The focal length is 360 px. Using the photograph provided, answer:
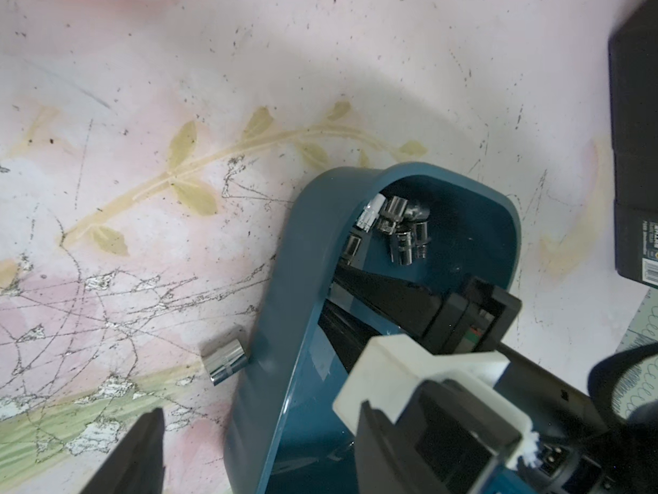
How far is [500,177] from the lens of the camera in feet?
1.178

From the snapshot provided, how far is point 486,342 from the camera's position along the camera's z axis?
190mm

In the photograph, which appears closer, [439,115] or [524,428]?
[524,428]

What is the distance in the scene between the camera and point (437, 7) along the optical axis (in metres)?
0.254

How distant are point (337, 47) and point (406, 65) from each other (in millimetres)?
59

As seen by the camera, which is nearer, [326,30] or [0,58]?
[0,58]

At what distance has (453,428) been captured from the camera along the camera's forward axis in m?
0.115

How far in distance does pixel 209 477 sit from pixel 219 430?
37 millimetres

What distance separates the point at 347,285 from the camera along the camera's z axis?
0.713 feet

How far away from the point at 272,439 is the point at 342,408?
0.073m

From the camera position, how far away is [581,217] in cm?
48.0

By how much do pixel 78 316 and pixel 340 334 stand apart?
14.4 cm

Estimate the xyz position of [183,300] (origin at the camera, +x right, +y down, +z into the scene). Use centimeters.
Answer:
(-8.7, 2.9, 20.3)

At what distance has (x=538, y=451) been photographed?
0.614ft

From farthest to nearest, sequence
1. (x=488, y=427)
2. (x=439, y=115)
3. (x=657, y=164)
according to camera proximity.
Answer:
(x=657, y=164), (x=439, y=115), (x=488, y=427)

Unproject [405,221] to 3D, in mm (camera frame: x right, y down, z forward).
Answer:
(53, -19, 282)

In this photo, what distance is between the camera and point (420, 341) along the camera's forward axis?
196 millimetres

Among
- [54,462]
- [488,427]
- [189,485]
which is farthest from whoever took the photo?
[189,485]

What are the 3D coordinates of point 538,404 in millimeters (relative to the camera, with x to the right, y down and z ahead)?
(95, 68, 195)

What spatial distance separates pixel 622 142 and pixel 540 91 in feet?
0.535

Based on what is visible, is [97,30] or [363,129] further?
[363,129]

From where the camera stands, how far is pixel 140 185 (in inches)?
6.67

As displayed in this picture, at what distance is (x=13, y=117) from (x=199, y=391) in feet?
0.587
